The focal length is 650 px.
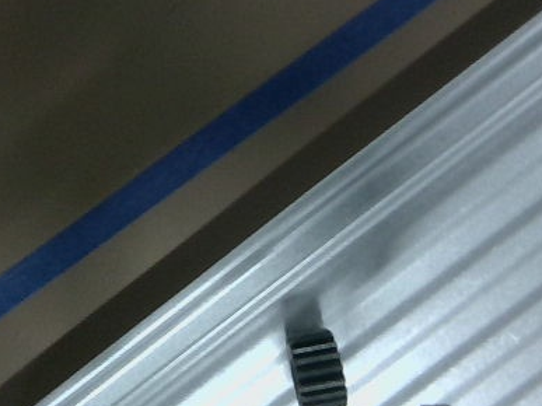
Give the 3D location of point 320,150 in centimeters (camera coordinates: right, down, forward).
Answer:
(1.4, -1.5, 18.9)

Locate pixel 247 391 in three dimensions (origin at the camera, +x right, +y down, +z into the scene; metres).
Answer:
(-0.007, 0.055, 0.191)

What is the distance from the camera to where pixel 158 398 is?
18.9 cm

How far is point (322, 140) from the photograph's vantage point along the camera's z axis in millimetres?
189

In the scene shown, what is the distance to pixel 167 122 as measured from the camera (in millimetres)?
185

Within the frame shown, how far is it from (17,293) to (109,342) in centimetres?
3.1

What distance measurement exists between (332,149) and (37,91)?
8.6cm

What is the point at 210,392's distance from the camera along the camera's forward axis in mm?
190

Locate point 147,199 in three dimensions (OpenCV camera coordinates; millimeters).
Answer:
(-36, -1, 186)

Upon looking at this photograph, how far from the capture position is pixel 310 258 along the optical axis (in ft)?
0.621

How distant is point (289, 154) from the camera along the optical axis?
18.8 centimetres

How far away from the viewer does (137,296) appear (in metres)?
0.188

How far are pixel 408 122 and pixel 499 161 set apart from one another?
2.9 cm

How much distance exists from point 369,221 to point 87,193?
0.081 meters

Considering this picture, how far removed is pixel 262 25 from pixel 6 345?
0.389 feet

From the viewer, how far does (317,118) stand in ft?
0.618

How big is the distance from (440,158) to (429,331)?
50mm

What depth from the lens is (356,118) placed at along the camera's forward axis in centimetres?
18.9
